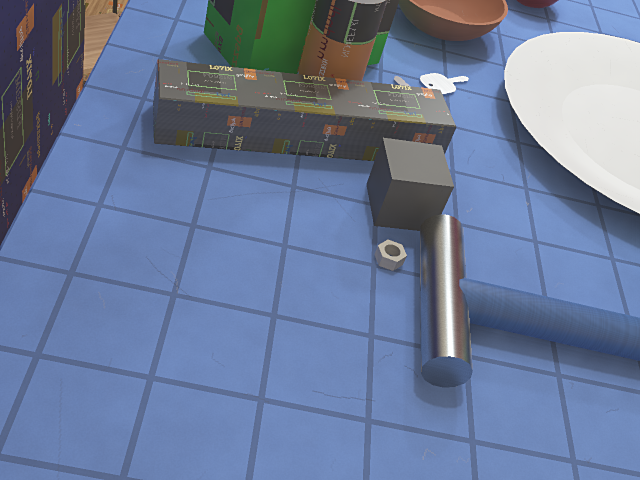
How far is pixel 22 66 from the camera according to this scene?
0.917 metres

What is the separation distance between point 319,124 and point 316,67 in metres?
0.059

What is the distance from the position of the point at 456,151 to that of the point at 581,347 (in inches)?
7.21

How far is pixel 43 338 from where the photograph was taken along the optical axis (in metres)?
0.395

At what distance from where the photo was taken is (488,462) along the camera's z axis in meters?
0.404

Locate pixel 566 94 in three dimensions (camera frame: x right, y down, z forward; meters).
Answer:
(0.208, -0.123, 0.677)

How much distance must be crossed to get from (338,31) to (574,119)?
0.228 meters

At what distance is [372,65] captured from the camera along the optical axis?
64.6 cm

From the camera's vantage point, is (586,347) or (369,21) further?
(369,21)

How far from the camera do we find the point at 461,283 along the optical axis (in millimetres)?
454

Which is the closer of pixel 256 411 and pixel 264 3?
pixel 256 411

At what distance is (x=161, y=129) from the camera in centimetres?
50.9

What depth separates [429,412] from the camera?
0.417 metres

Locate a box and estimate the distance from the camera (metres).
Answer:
(291, 112), 0.515 metres

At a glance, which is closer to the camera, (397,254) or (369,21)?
(397,254)

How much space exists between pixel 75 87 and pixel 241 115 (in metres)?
0.766

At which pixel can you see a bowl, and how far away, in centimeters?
(457, 12), 73.5 centimeters

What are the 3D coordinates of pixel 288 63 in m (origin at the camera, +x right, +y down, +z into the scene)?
(-0.023, -0.130, 0.594)

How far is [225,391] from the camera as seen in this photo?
0.398m
